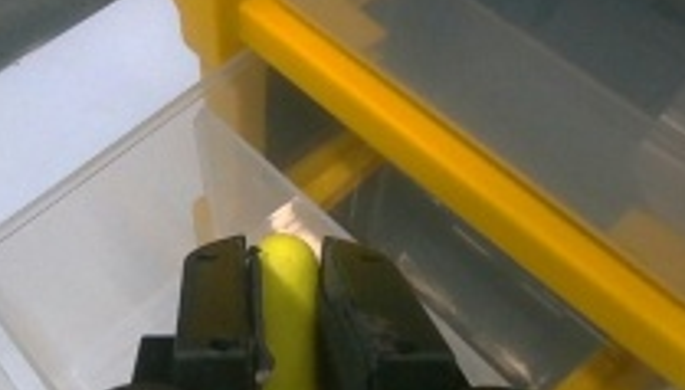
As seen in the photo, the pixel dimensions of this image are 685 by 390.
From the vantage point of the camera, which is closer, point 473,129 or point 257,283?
point 257,283

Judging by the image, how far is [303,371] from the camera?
0.10 meters

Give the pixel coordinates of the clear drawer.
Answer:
(60,276)

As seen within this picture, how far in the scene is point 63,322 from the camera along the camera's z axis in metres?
0.20

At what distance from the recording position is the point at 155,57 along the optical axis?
0.44 metres

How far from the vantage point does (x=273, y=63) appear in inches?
6.77

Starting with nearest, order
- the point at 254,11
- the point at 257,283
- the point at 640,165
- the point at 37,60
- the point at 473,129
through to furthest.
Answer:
the point at 257,283, the point at 640,165, the point at 473,129, the point at 254,11, the point at 37,60

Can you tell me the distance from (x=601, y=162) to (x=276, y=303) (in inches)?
2.44

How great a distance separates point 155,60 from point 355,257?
36.6 centimetres

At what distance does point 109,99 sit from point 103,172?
0.907 feet

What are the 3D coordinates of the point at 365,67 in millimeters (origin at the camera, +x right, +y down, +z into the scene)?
(4, -27, 159)

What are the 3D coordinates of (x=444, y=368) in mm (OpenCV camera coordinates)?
(11, 19, 78)

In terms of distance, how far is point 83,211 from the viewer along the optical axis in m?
0.17

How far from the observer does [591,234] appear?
0.14m

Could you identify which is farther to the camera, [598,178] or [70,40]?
[70,40]

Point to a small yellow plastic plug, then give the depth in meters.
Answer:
(286, 312), 0.101 meters

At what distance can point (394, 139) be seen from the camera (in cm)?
15.5

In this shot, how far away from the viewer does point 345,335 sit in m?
0.09
